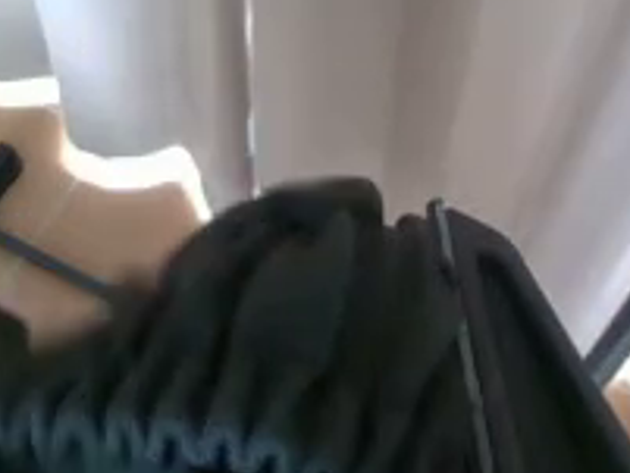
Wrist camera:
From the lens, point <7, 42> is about 1341 mm away.
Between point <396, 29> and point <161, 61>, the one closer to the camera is point <396, 29>.
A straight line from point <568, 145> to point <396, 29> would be 204 mm long.
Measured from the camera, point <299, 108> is 1047 mm away.
